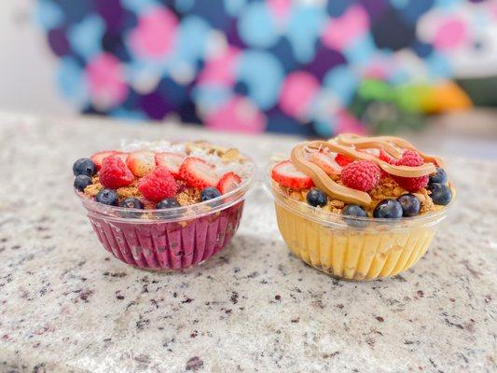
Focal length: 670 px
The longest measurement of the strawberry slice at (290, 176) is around 33 millimeters.
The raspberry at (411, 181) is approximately 26 millimeters in width.
